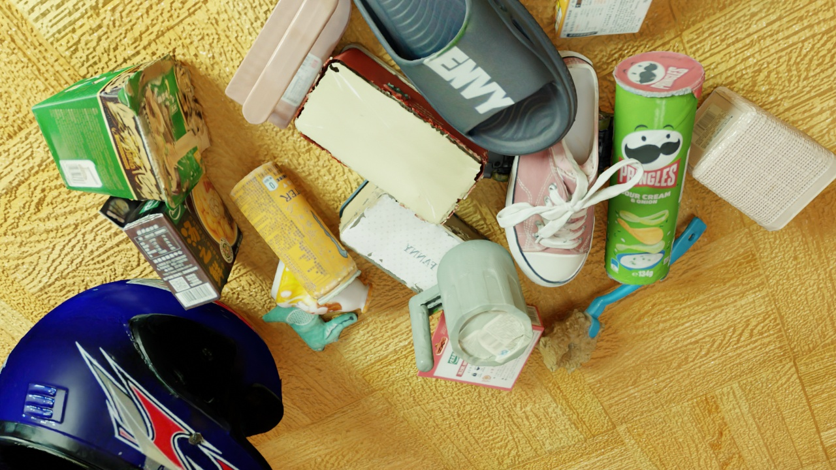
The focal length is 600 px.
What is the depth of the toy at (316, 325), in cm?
72.3
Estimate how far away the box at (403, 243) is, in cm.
64.4
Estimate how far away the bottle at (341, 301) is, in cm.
67.1
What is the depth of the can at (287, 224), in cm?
60.7
